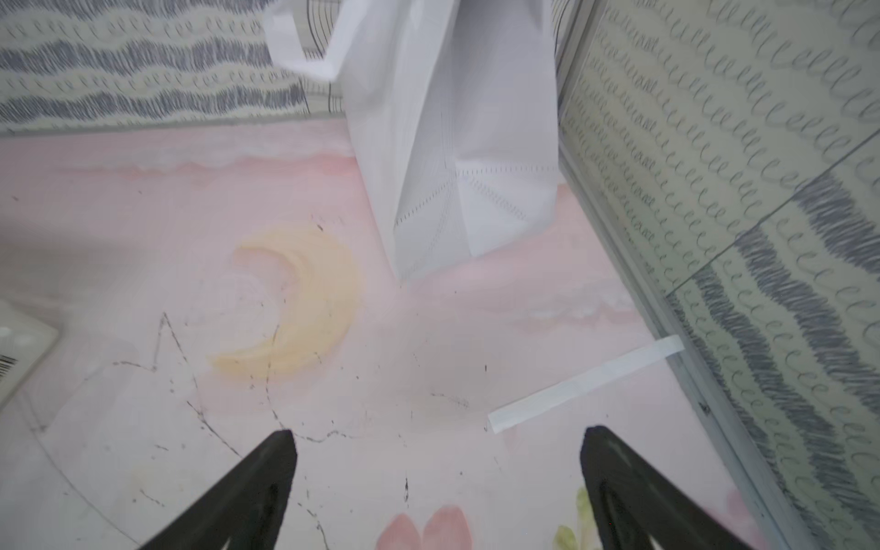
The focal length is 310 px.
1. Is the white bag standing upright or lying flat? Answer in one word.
Upright
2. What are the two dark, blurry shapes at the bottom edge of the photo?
They are the fingers of the gripper.
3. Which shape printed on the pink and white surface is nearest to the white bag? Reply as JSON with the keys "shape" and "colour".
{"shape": "crescent moon", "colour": "yellow"}
4. Robot self-check: advance 20 cm in gripper direction; still short of the paper strip at (586, 383)? Write 1 for yes and 0 for no.
0
5. Identify whether the paper strip at (586, 383) is left or right of the gripper in the image.
Right
